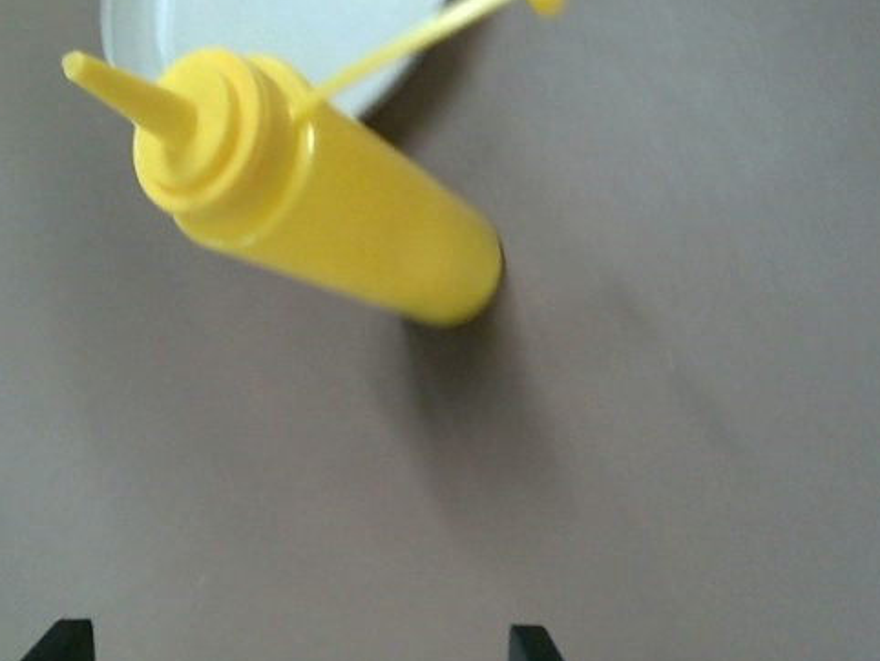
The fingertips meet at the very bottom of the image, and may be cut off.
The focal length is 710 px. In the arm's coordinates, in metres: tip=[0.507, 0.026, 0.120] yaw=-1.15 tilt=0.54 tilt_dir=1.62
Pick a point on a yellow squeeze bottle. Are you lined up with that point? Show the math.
Yellow squeeze bottle: at (274, 179)
Going straight down, the gripper lands at: (483, 555)
Offset right in the picture ≈ 0.001 m
Offset up in the picture ≈ 0.103 m
Picture right, in the arm's axes = (cos(yaw), sin(yaw)) = (cos(-1.15), sin(-1.15)) = (0.408, -0.913)
Picture up, in the arm's axes = (-sin(yaw), cos(yaw)) = (0.913, 0.408)
Move = offset right × picture right + offset up × picture up = 0.001 × (0.408, -0.913) + 0.103 × (0.913, 0.408) = (0.094, 0.041) m
Target = tip + move = (0.507, 0.026) + (0.094, 0.041) = (0.601, 0.067) m
Distance to move = √(0.094² + 0.041²) = 0.103 m
Lined up (within 0.02 m)? 0.103 ≥ 0.02, so no
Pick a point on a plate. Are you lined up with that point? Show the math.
Plate: at (311, 4)
Going straight down, the gripper lands at: (483, 555)
Offset right in the picture ≈ -0.073 m
Offset up in the picture ≈ 0.242 m
Picture right, in the arm's axes = (cos(yaw), sin(yaw)) = (cos(-1.15), sin(-1.15)) = (0.408, -0.913)
Picture up, in the arm's axes = (-sin(yaw), cos(yaw)) = (0.913, 0.408)
Move = offset right × picture right + offset up × picture up = -0.073 × (0.408, -0.913) + 0.242 × (0.913, 0.408) = (0.191, 0.165) m
Target = tip + move = (0.507, 0.026) + (0.191, 0.165) = (0.698, 0.191) m
Distance to move = √(0.191² + 0.165²) = 0.252 m
Lined up (within 0.02 m)? 0.252 ≥ 0.02, so no
